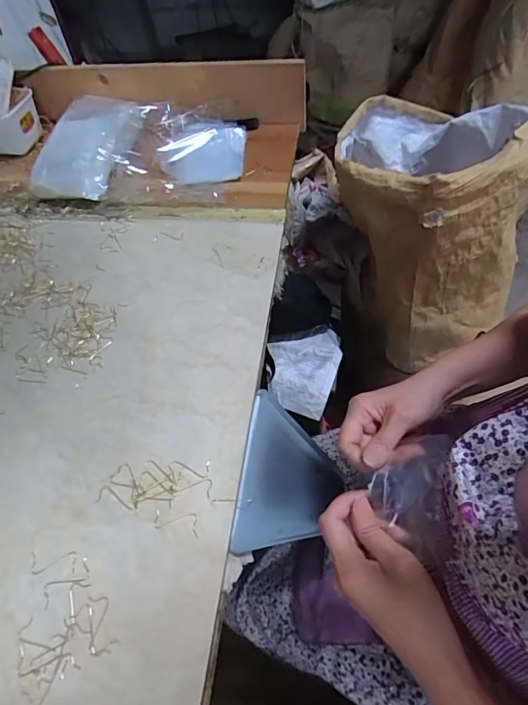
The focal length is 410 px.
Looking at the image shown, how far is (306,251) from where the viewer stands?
821 mm

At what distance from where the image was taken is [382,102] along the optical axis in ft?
2.44

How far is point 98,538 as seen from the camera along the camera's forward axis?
13.42 inches

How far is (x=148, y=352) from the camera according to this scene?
435 mm

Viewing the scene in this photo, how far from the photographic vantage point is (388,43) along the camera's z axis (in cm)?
160.5

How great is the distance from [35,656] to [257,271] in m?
0.40

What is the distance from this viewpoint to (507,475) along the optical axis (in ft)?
0.92

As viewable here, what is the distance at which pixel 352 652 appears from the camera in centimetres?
43.5

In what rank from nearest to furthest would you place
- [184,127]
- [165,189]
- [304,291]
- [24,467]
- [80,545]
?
[80,545] < [24,467] < [165,189] < [184,127] < [304,291]

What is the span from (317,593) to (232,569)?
0.21 meters

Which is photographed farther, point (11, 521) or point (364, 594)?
point (11, 521)

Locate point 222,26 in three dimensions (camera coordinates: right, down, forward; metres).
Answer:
(-0.208, -1.626, 2.062)

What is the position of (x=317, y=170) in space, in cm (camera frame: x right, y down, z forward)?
(11.4, -39.0, 88.5)

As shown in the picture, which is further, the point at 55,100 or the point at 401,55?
the point at 401,55

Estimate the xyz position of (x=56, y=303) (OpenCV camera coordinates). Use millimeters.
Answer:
(-239, -57, 477)

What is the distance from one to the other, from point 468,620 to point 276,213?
1.497ft

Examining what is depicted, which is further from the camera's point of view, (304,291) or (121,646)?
(304,291)

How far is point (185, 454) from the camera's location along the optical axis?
1.222 feet

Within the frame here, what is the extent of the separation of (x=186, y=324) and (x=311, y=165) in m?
0.59

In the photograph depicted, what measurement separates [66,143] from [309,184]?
1.404 feet

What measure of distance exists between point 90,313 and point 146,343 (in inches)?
3.20

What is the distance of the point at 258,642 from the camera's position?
560 millimetres

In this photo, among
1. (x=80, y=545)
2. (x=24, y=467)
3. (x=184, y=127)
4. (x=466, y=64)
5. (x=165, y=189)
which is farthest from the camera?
(x=466, y=64)
